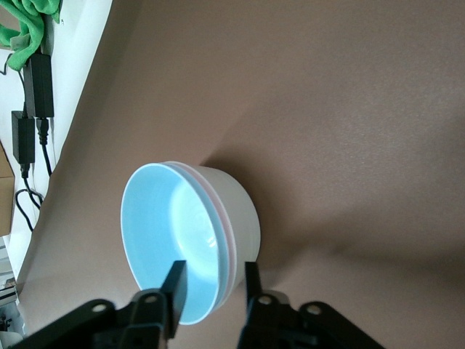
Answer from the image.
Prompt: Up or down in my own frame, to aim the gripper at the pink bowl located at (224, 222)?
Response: Up.

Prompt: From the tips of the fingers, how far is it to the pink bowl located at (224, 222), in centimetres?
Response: About 3.5 cm.

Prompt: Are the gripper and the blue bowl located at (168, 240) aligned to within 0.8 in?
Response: Nope.

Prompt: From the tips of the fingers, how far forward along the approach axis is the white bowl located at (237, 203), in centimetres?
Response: About 4.4 cm.

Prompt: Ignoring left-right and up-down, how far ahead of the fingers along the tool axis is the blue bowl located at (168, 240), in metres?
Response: About 0.101 m.

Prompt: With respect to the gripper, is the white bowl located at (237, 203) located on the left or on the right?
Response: Right.

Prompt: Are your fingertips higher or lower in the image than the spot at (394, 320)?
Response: Higher.

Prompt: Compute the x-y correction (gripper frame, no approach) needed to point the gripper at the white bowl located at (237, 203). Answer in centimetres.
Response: Right by 1.3 cm, up by 3.5 cm.

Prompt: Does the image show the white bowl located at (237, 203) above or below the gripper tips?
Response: Above.

